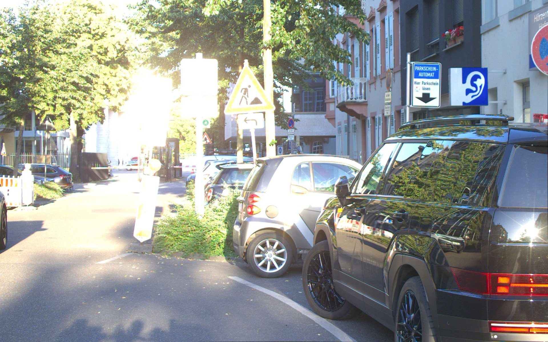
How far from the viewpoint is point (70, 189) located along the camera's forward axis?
43.8 metres

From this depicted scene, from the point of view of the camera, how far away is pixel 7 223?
1595 cm

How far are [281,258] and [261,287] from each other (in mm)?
832

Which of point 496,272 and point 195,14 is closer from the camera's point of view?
point 496,272

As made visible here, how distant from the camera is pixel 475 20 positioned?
75.6 ft

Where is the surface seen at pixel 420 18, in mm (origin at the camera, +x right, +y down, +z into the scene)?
(4574, -4573, 30150)

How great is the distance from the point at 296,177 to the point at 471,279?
275 inches

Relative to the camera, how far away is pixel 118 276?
12.2m

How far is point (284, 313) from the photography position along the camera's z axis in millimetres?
9328

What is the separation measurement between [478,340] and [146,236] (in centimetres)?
1483

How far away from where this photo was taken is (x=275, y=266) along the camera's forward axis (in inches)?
477

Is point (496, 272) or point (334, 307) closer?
point (496, 272)

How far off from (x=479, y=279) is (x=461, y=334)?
0.32 metres

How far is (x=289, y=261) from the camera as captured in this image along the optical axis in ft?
39.8

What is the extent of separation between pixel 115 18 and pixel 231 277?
5710cm

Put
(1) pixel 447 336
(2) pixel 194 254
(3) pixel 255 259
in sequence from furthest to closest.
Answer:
(2) pixel 194 254 > (3) pixel 255 259 > (1) pixel 447 336

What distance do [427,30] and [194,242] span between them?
1580 centimetres

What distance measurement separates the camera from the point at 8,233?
16318 mm

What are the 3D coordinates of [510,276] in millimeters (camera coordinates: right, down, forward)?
(1271, 576, 5210)

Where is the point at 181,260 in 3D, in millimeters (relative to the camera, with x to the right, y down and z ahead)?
(-1356, 1384, 14636)

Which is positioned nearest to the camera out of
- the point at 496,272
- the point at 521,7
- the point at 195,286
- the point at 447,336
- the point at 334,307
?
the point at 496,272

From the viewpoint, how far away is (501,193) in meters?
5.35
